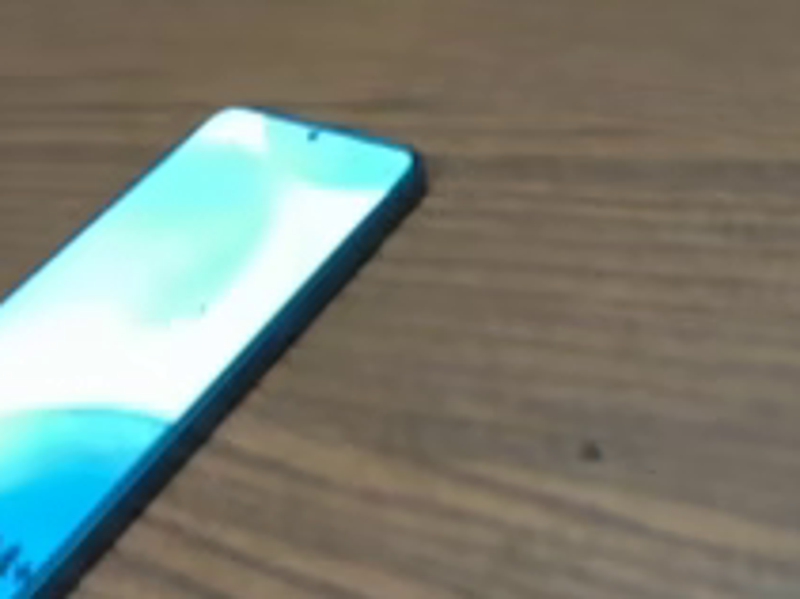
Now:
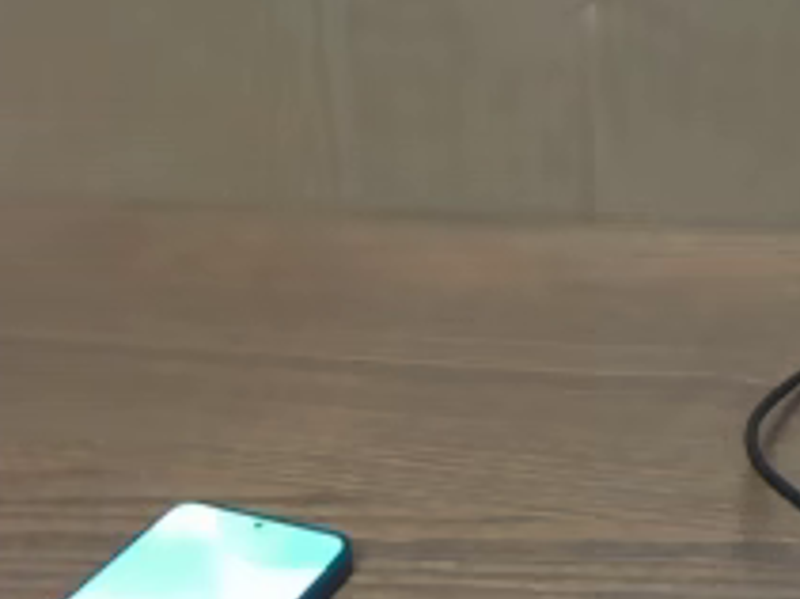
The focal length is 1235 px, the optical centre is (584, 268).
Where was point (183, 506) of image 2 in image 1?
[227, 112]
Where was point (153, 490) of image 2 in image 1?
[198, 94]
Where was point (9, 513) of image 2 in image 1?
[35, 121]
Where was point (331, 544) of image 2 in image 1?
[398, 159]
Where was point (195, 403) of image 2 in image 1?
out of view
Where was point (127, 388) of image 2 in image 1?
out of view
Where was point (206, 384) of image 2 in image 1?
out of view
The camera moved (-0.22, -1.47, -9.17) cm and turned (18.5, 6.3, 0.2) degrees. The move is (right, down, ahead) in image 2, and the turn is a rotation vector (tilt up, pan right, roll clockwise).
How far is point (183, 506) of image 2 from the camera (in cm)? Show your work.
Match in image 1: (227, 112)
Lens distortion: small
Without the rotation = (227, 112) rotated by (-18.5, -6.3, -0.2) degrees = (68, 519)
Parallax in x = 68 − 183 = -115 px
Pixels from centre = 68 − 584 = -516 px
Depth = (focal length × move right − pixels from centre × move ahead) ÷ parallax = (1235 × (-0.22) − (-516) × (-9.17)) ÷ (-115) = (-271.7 − 4731.72) ÷ (-115) = -5003.42 ÷ (-115) = 43.5 cm
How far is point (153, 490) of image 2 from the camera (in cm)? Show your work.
Match in image 1: (198, 94)
Lens distortion: small
Without the rotation = (198, 94) rotated by (-18.5, -6.3, -0.2) degrees = (39, 500)
Parallax in x = 39 − 153 = -114 px
Pixels from centre = 39 − 584 = -545 px
Depth = (focal length × move right − pixels from centre × move ahead) ÷ parallax = (1235 × (-0.22) − (-545) × (-9.17)) ÷ (-114) = (-271.7 − 4997.65) ÷ (-114) = -5269.35 ÷ (-114) = 46.2 cm
